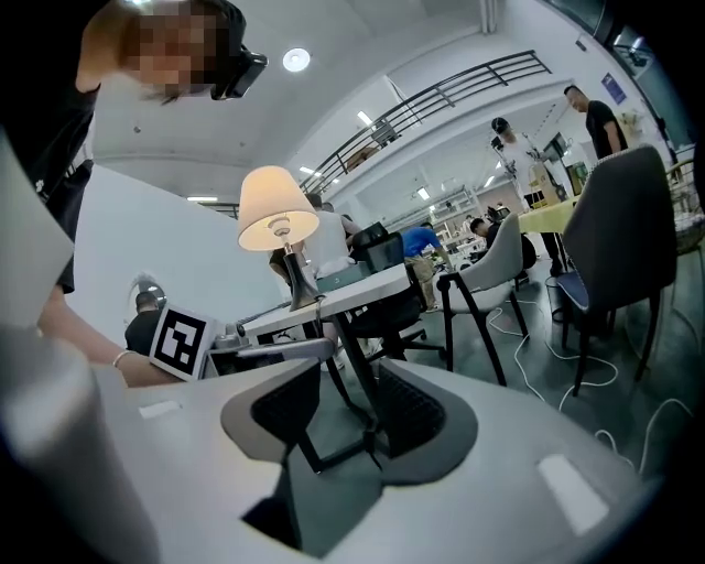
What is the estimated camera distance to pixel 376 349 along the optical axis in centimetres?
154.2

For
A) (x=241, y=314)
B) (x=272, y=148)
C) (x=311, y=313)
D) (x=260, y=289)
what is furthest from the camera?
(x=272, y=148)

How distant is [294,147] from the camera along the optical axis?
13.421ft

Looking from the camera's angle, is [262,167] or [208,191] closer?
[262,167]

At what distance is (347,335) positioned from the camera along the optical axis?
39.6 cm

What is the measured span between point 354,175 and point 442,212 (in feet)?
6.136

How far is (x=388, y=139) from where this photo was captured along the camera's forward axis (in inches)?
109.34

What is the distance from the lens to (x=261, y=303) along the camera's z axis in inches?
81.56

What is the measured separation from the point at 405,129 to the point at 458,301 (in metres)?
3.567

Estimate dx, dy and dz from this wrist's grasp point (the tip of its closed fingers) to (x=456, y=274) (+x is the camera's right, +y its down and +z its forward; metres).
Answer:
(0.475, -0.071, 0.554)

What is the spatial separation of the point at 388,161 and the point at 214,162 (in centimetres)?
517.1

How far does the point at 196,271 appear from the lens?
1.491m

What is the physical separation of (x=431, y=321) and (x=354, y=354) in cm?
155.3

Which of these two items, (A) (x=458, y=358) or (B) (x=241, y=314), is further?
(B) (x=241, y=314)

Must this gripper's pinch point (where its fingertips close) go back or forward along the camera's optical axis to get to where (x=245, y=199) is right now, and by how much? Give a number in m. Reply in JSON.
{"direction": "forward", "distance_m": 0.221}

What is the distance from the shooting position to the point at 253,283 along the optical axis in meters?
2.080

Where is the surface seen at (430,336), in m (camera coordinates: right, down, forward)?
(0.720, 0.517, 1.370)

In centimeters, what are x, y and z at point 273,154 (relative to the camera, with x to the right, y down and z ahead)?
(-233.5, -382.2, 418.6)

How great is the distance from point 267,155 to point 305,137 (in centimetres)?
135.7

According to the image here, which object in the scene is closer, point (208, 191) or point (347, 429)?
point (347, 429)

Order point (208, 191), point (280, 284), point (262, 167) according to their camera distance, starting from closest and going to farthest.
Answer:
1. point (262, 167)
2. point (280, 284)
3. point (208, 191)

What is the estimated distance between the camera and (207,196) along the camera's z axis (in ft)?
15.772

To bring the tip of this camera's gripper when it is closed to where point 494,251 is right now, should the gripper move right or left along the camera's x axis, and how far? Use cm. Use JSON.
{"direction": "right", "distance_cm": 58.3}

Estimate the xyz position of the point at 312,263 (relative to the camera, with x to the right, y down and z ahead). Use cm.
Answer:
(-32.2, -13.0, 141.3)

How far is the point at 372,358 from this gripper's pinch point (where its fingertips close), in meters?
1.263

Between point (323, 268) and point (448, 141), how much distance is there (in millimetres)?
3189

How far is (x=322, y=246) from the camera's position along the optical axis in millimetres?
1392
